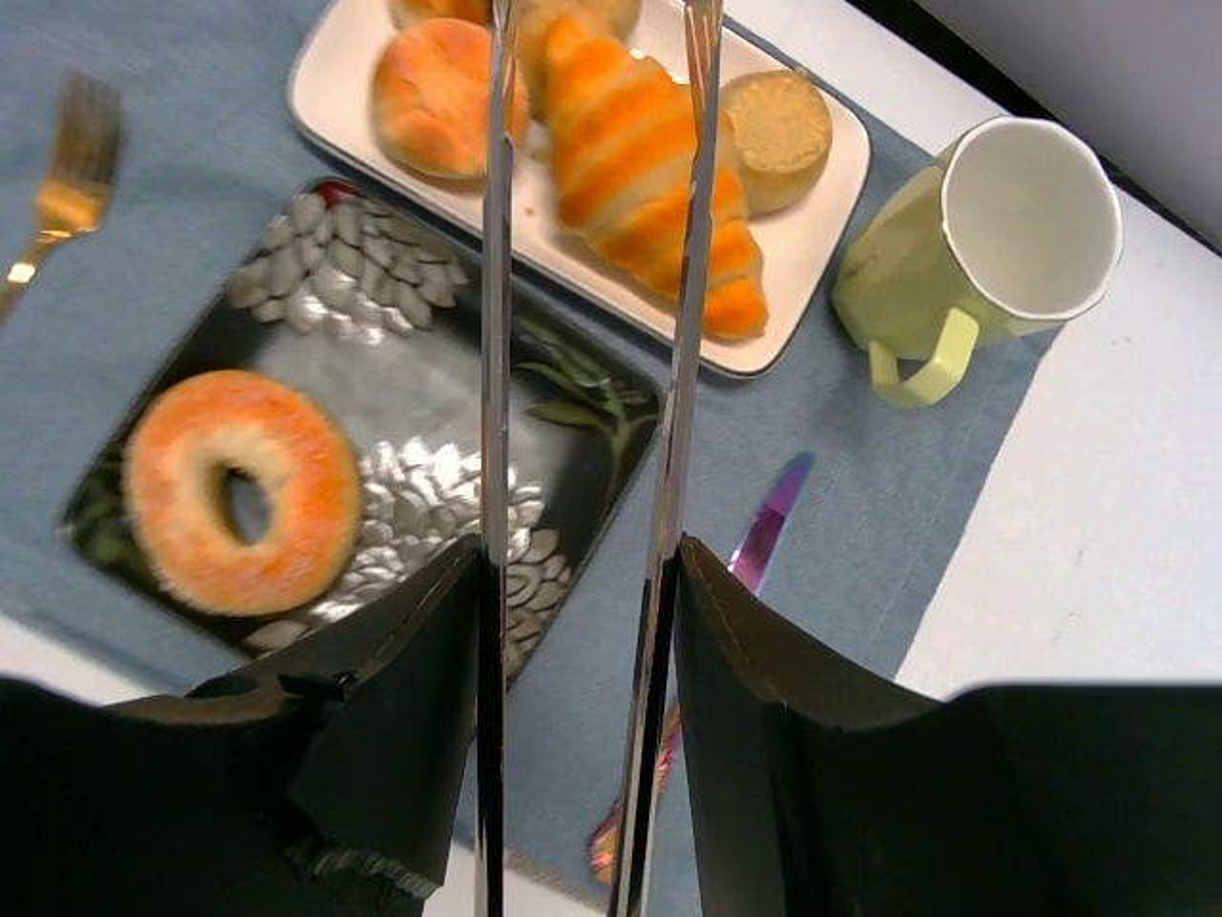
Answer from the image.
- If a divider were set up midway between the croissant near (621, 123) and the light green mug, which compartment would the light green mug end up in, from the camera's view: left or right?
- right
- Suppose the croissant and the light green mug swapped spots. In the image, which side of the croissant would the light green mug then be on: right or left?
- left
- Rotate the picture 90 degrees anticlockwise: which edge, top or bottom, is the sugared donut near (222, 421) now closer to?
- bottom
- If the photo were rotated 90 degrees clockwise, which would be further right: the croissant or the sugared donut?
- the croissant
